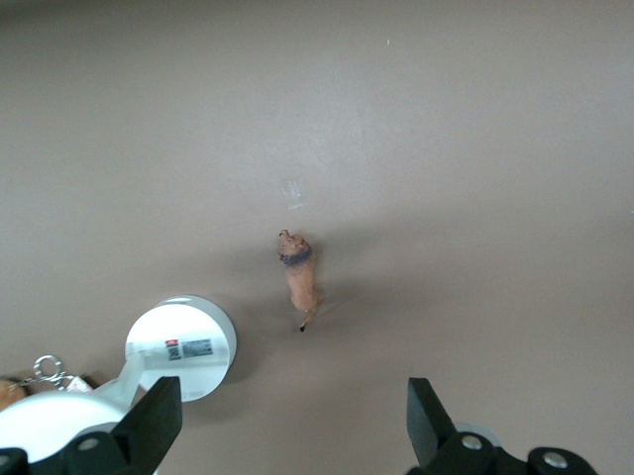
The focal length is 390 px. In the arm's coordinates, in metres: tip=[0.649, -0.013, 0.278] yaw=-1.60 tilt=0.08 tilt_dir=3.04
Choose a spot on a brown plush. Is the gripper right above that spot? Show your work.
Brown plush: pixel (298, 256)
Going straight down, the gripper lands at: (311, 264)
Offset right in the picture ≈ -0.012 m
Offset up in the picture ≈ 0.012 m
Picture right, in the arm's axes = (cos(yaw), sin(yaw)) = (cos(-1.60), sin(-1.60)) = (-0.029, -1.000)
Picture up, in the arm's axes = (-sin(yaw), cos(yaw)) = (1.000, -0.029)
Move = offset right × picture right + offset up × picture up = -0.012 × (-0.029, -1.000) + 0.012 × (1.000, -0.029) = (0.012, 0.012) m
New position = tip + move = (0.649, -0.013) + (0.012, 0.012) = (0.661, -0.001) m
Length of the move = √(0.012² + 0.012²) = 0.017 m
Lined up (within 0.02 m)? 0.017 < 0.02, so yes
